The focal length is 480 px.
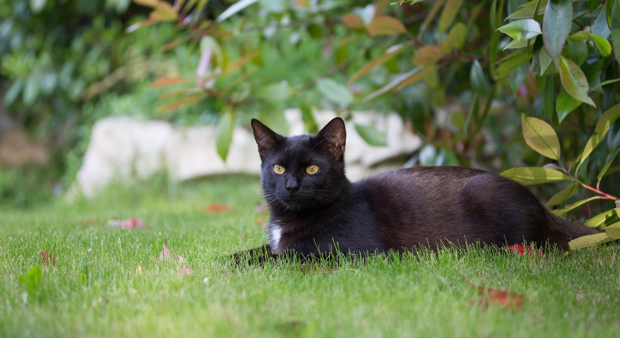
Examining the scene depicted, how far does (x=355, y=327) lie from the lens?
1403 millimetres

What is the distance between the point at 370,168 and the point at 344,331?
3.96m

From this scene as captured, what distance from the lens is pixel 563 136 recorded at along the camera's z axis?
3.42 metres

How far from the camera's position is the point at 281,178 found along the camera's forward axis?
2424mm

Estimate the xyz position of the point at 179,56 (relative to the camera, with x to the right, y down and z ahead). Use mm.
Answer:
(-1769, -1529, 6578)

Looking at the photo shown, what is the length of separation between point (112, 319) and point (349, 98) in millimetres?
2196

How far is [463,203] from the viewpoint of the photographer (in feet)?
8.09

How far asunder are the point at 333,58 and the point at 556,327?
4.95m

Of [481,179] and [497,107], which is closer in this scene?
[481,179]

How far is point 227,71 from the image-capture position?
10.3 ft

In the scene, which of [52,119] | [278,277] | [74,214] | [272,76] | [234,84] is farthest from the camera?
[52,119]

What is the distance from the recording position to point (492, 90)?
9.61ft

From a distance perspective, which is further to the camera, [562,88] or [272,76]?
[272,76]

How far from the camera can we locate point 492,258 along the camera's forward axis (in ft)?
6.97

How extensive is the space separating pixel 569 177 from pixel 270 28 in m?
2.29

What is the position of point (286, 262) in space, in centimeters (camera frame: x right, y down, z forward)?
(-10, 41, 213)

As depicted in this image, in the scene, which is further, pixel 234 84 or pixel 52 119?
pixel 52 119

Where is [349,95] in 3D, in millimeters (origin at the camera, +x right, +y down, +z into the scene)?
(270, -502, 3281)

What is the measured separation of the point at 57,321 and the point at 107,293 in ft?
0.80

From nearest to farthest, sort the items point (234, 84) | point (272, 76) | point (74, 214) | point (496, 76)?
point (496, 76)
point (234, 84)
point (74, 214)
point (272, 76)

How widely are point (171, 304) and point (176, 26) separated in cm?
231

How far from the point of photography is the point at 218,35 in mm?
3359

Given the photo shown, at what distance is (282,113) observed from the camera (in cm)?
338
